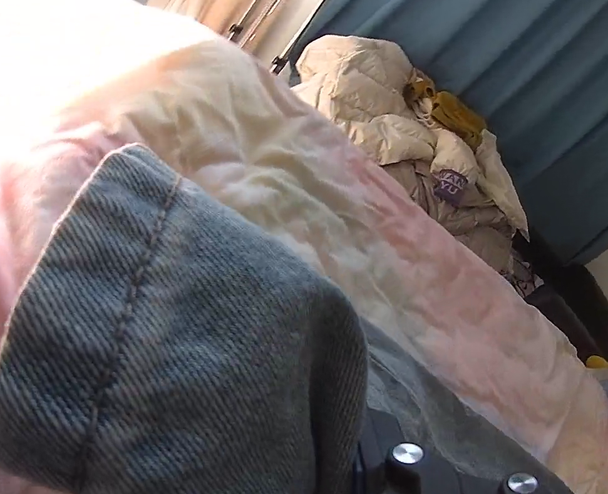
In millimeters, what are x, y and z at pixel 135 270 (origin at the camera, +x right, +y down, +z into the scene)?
(-31, 4, 66)

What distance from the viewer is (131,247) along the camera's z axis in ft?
0.222

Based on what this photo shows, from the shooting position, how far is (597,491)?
1.415ft

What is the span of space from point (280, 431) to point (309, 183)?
12.83 inches

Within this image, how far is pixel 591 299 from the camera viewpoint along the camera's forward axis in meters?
1.426

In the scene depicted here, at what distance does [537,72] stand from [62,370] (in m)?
1.665

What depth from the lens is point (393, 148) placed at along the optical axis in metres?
0.965

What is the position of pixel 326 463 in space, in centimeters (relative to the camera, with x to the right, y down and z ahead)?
(0.5, 4.8, 7.6)

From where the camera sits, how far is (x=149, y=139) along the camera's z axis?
26.1 centimetres

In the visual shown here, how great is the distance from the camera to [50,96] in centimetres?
22.2

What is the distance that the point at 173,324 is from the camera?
65mm

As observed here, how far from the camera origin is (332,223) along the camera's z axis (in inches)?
14.62

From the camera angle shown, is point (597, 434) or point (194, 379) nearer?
point (194, 379)

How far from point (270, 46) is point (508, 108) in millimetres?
945

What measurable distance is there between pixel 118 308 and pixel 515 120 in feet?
5.406

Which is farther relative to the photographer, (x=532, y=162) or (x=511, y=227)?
(x=532, y=162)

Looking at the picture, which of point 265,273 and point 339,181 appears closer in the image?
point 265,273

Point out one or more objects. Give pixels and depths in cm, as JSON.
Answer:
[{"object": "jeans", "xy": [170, 350], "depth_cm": 6.2}]
